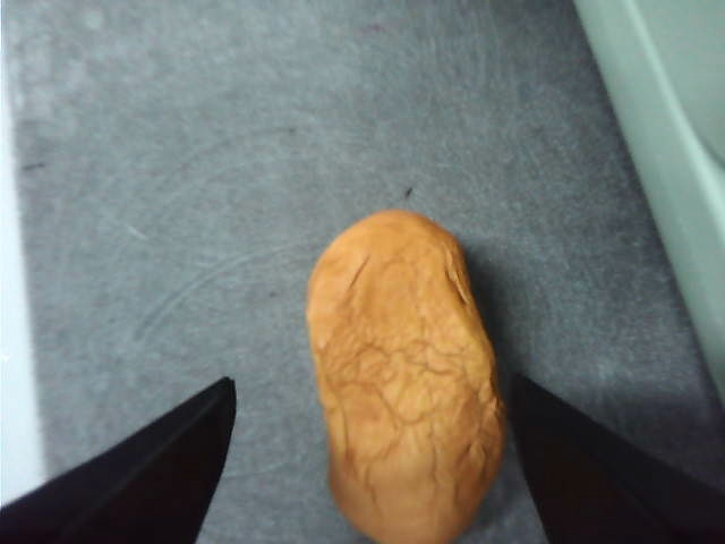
[request] Please give the horizontal and the vertical move that line up the jaws with the potato at (x=402, y=374). (Unit: cm)
[reply] Shift it 0.7 cm to the right and 0.3 cm up.
